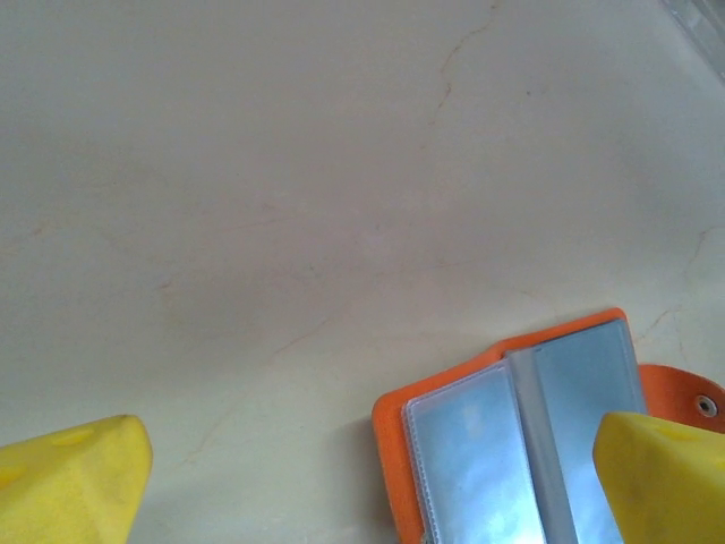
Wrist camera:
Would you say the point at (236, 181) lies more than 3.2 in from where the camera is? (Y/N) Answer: Y
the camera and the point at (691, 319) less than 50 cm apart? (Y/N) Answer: Y
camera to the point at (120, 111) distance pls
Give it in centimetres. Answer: approx. 15.5 cm
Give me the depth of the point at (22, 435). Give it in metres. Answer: approx. 0.137 m
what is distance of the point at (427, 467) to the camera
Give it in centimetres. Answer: approx. 15.4 cm
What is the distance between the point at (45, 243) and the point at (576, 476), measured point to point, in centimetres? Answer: approx. 22.4 cm
